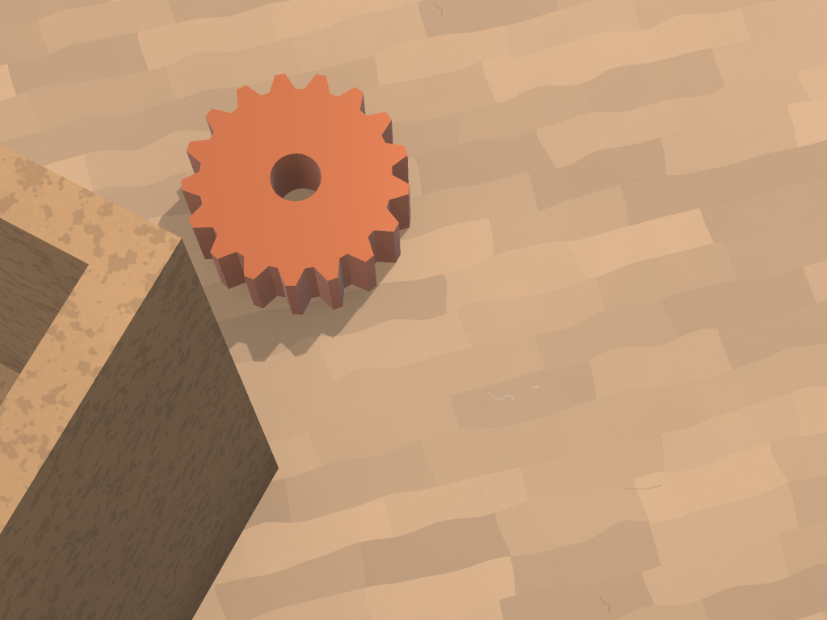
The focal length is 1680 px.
the gear seen at (283, 162) distance to camera (meters):
0.422
distance between the spot at pixel (249, 512) and the spot at pixel (379, 290) (meters):
0.067
estimated depth of the spot at pixel (195, 193) (meters):
0.416
